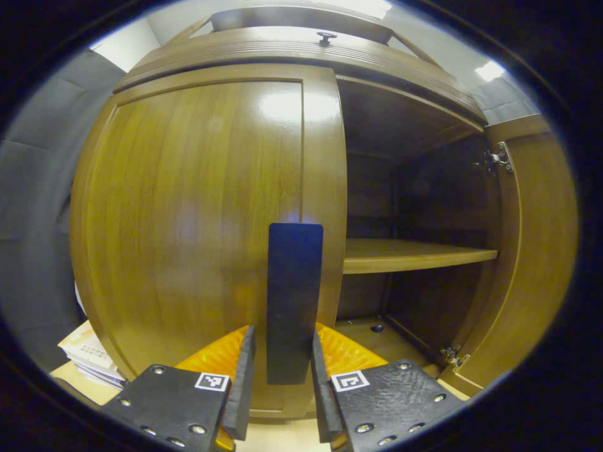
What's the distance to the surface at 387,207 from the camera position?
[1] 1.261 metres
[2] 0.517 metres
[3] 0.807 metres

2

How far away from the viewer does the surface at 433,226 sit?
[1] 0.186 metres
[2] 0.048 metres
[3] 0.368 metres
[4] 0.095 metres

3

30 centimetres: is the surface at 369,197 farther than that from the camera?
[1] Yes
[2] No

1

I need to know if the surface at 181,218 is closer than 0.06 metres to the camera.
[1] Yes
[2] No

2

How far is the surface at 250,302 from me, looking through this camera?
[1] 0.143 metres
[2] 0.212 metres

1

